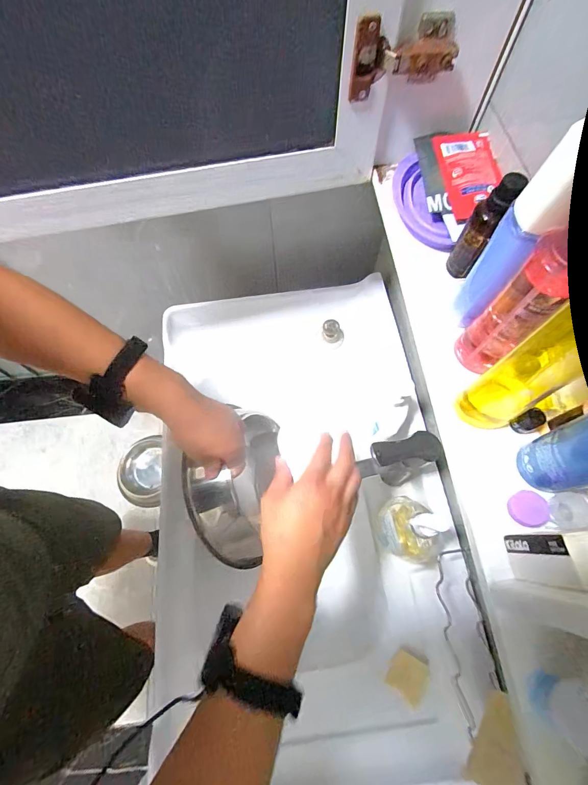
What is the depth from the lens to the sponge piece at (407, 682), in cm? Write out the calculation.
Opposite edges: (391, 659), (426, 693)
True size across the line of sight ≈ 7.1 cm
Size in the image = √((426 - 391)² + (693 - 659)²) = 49 px
Focal length ≈ 350 px
Depth = focal length · true size / size in the image = 350 · 7.1 / 49 = 50.7 cm
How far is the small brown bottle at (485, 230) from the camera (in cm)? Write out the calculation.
Opposite edges: (517, 172), (449, 275)
True size across the line of sight ≈ 10.7 cm
Size in the image = √((517 - 449)² + (275 - 172)²) = 123 px
Depth = focal length · true size / size in the image = 350 · 10.7 / 123 = 30.4 cm
